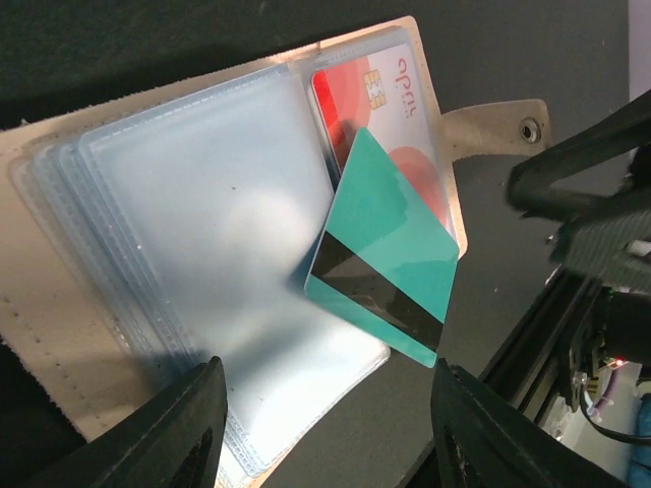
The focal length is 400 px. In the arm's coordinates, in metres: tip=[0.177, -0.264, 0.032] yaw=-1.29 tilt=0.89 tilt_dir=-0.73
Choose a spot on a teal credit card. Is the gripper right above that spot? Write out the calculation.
Teal credit card: pixel (382, 269)
Going straight down, the gripper lands at: (286, 370)
Offset right in the picture ≈ 0.033 m
Offset up in the picture ≈ 0.025 m
Picture right, in the arm's axes = (cos(yaw), sin(yaw)) = (cos(-1.29), sin(-1.29)) = (0.277, -0.961)
Picture up, in the arm's axes = (-sin(yaw), cos(yaw)) = (0.961, 0.277)
Move = offset right * picture right + offset up * picture up = 0.033 * (0.277, -0.961) + 0.025 * (0.961, 0.277) = (0.033, -0.025) m
New position = tip + move = (0.177, -0.264) + (0.033, -0.025) = (0.210, -0.289) m
Distance to move = sqrt(0.033^2 + (-0.025)^2) = 0.041 m
Lined up (within 0.02 m)? 0.041 >= 0.02, so no
